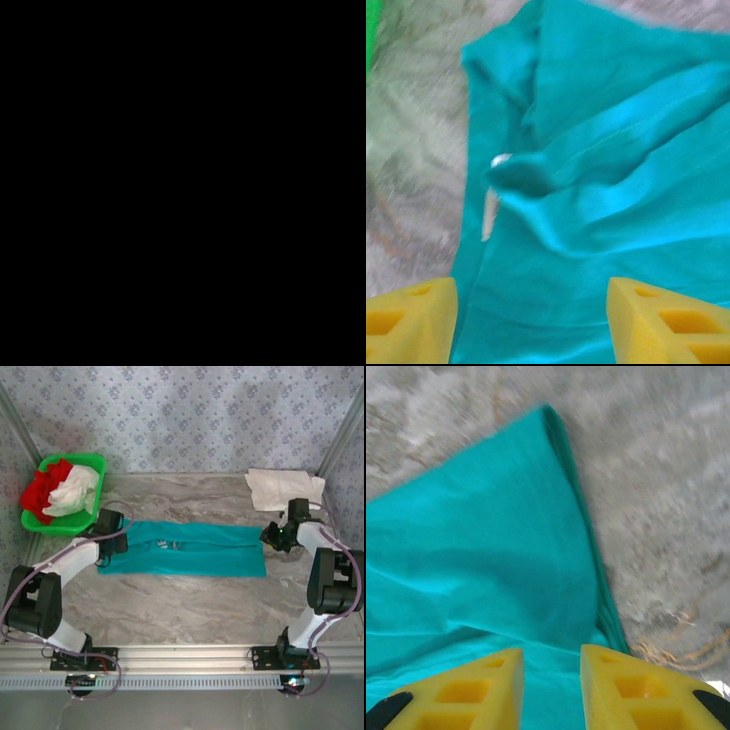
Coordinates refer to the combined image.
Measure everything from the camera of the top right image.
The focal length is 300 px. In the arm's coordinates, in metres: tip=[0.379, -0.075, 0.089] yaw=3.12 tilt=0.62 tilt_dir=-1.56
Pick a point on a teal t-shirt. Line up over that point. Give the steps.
Teal t-shirt: pixel (622, 151)
Spot straight below the gripper: (535, 270)
Gap right in the picture ≈ 0.041 m
Gap up in the picture ≈ 0.055 m
Picture right, in the arm's axes = (cos(yaw), sin(yaw)) = (cos(3.12), sin(3.12)) = (-1.000, 0.022)
Picture up, in the arm's axes = (-sin(yaw), cos(yaw)) = (-0.022, -1.000)
Move = gap right × picture right + gap up × picture up = 0.041 × (-1.000, 0.022) + 0.055 × (-0.022, -1.000) = (-0.042, -0.054) m
New position = tip + move = (0.379, -0.075) + (-0.042, -0.054) = (0.337, -0.129) m
Distance to move = √((-0.042)² + (-0.054)²) = 0.068 m
Lined up before the move (within 0.02 m)? 0.068 ≥ 0.02, so no
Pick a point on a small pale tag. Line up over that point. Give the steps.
Small pale tag: pixel (486, 220)
Spot straight below the gripper: (535, 270)
Gap right in the picture ≈ -0.026 m
Gap up in the picture ≈ 0.026 m
Picture right, in the arm's axes = (cos(yaw), sin(yaw)) = (cos(3.12), sin(3.12)) = (-1.000, 0.022)
Picture up, in the arm's axes = (-sin(yaw), cos(yaw)) = (-0.022, -1.000)
Move = gap right × picture right + gap up × picture up = -0.026 × (-1.000, 0.022) + 0.026 × (-0.022, -1.000) = (0.025, -0.027) m
New position = tip + move = (0.379, -0.075) + (0.025, -0.027) = (0.404, -0.102) m
Distance to move = √(0.025² + (-0.027)²) = 0.037 m
Lined up before the move (within 0.02 m)? 0.037 ≥ 0.02, so no
